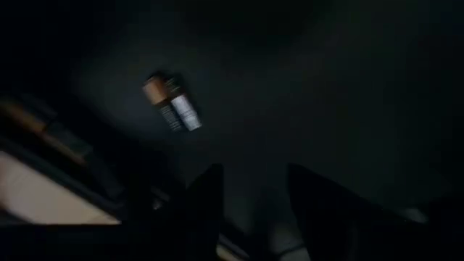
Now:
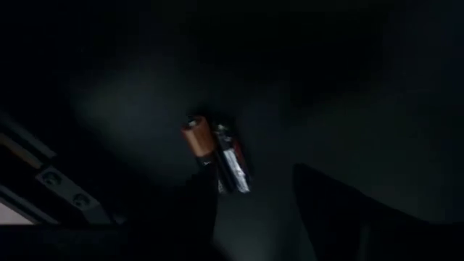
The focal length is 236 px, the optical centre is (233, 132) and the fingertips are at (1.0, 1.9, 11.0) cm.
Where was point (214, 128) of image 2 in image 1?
[165, 82]
